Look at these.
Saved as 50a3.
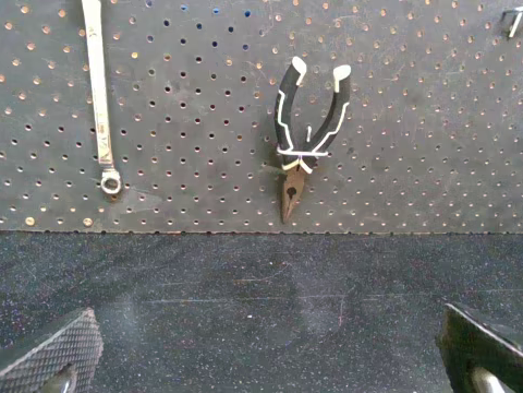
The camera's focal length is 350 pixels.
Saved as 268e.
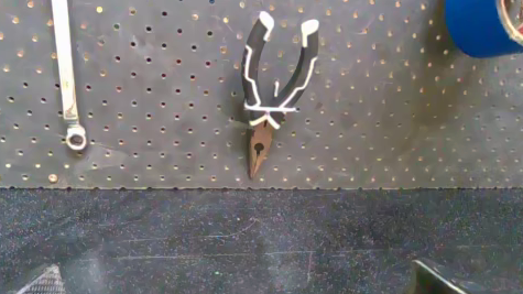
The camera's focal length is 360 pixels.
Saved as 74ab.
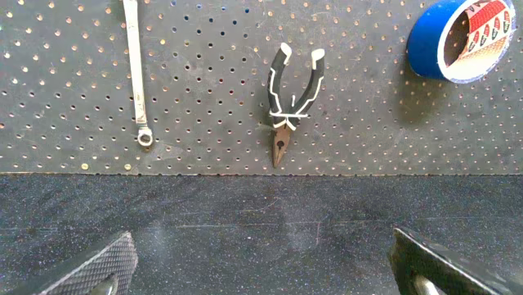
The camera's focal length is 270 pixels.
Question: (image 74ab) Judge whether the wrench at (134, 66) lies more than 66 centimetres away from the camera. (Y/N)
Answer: N

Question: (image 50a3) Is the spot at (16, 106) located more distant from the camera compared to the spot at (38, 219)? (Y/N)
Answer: N

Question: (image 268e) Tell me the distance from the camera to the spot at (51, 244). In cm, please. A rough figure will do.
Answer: Maybe 28 centimetres.

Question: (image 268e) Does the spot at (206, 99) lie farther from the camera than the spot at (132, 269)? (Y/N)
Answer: Y

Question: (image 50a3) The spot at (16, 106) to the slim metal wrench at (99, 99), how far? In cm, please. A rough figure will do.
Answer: Approximately 7 centimetres.

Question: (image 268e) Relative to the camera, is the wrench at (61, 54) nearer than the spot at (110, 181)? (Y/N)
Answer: Y

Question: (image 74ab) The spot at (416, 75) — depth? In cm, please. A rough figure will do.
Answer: The camera is 35 centimetres from the spot at (416, 75).

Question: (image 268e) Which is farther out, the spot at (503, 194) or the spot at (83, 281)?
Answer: The spot at (503, 194) is more distant.

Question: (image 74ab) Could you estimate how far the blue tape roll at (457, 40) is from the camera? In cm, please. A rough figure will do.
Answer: Close to 33 centimetres.

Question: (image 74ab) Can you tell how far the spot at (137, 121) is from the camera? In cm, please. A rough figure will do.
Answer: I'd say 32 centimetres.

